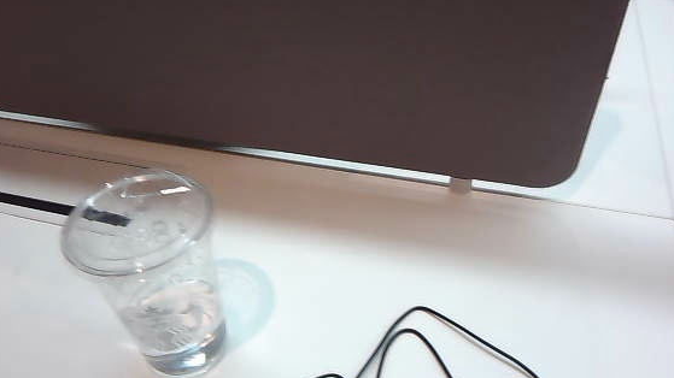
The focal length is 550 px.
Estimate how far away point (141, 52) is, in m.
0.549
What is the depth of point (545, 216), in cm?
53.7
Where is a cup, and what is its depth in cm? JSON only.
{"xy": [135, 235], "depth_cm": 34.3}
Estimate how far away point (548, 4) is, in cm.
39.4
